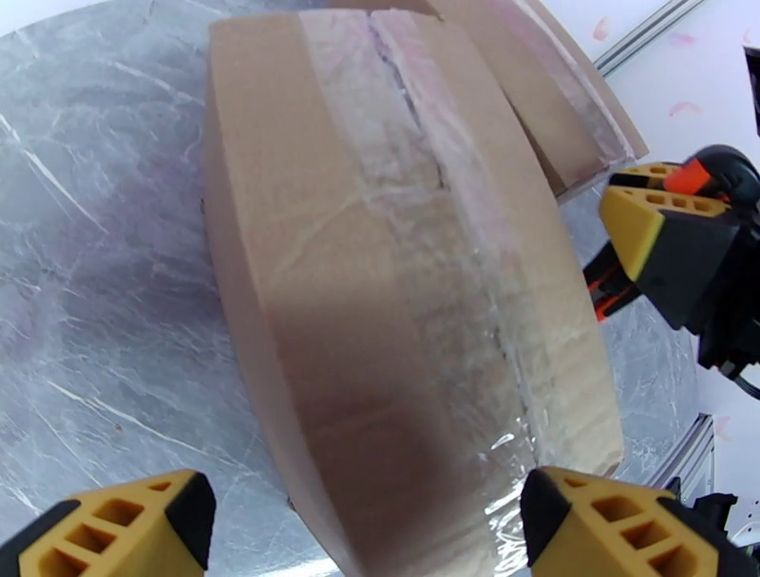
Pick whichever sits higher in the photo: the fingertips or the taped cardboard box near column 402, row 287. The taped cardboard box near column 402, row 287.
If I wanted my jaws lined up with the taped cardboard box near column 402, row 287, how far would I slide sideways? Right by 0.7 centimetres.
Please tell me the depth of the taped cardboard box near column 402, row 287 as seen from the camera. Approx. 11.7 centimetres.
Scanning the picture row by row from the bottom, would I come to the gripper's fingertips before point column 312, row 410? Yes.
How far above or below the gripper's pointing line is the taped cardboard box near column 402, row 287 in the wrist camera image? Up by 3.3 centimetres.
